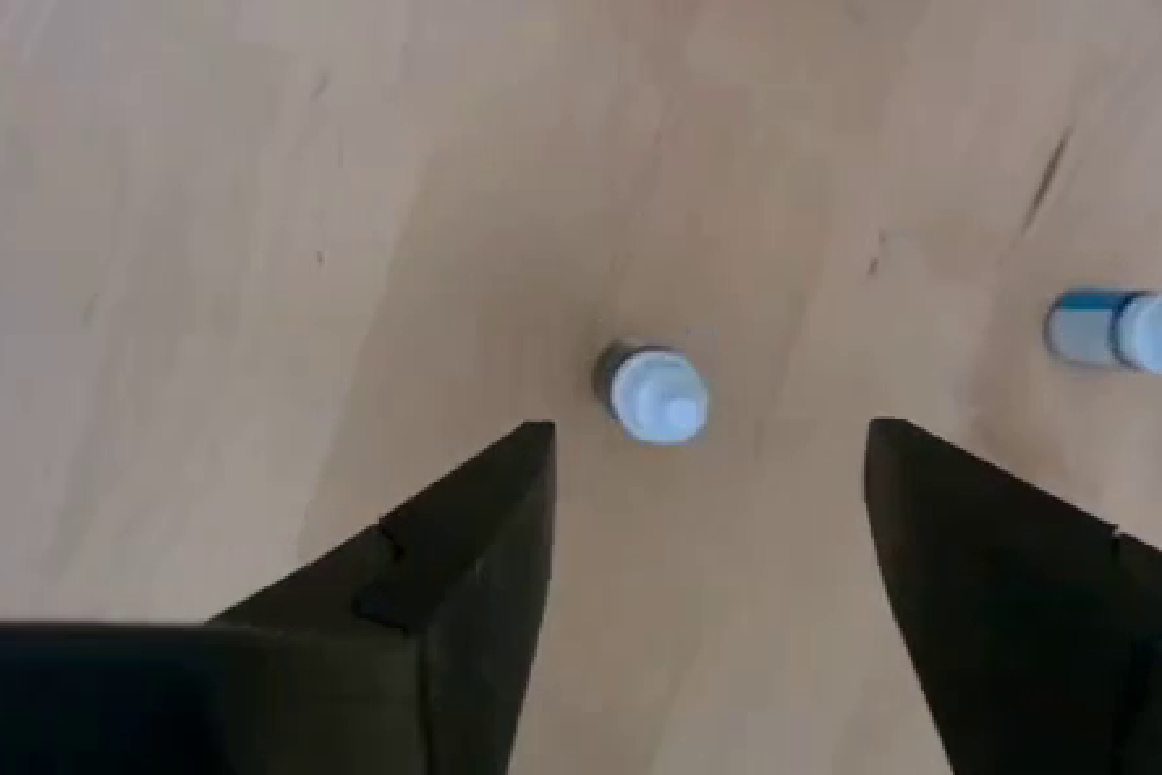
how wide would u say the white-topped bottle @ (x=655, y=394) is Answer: 25 millimeters
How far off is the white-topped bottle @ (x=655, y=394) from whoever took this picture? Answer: 183 millimeters
